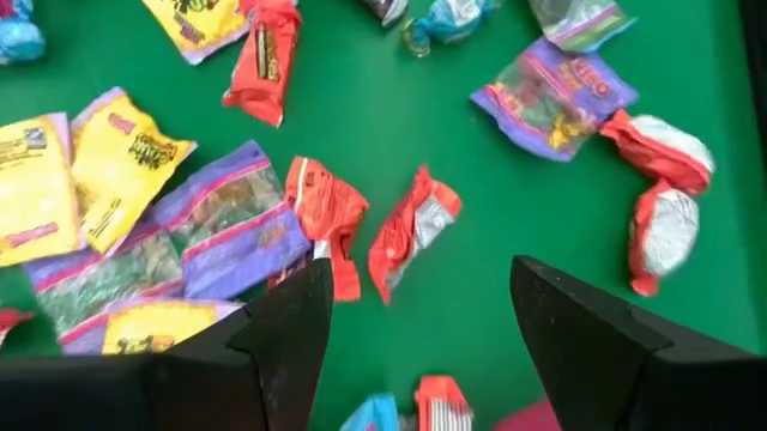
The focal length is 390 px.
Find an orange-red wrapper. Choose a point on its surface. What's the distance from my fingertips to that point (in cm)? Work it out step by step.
Where the fingertips would meet: pixel (420, 282), depth ≈ 10.9 cm
Orange-red wrapper: pixel (427, 210), depth ≈ 22.4 cm
Ahead = object depth − fingertip depth = 22.4 − 10.9 = 11.5 cm
Right of the fingertips ≈ 1.5 cm
Down from the fingertips ≈ -2.2 cm
Total distance = √(ahead² + right² + down²) = √(11.5² + 1.5² + (-2.2)²) = 11.8 cm
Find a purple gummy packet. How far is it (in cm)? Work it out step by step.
Position in the image: (555, 95)
Edge pixels: (519, 57), (590, 135)
Apparent span = √((590 − 519)² + (135 − 57)²) = 105 px
Real span ≈ 6.9 cm
Depth = focal length × real span ÷ apparent span = 390 × 6.9 ÷ 105 = 25.6 cm
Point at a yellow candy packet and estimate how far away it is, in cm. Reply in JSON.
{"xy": [128, 157], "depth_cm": 21.4}
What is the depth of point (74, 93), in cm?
23.2
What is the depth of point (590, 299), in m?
0.08
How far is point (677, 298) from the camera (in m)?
0.25
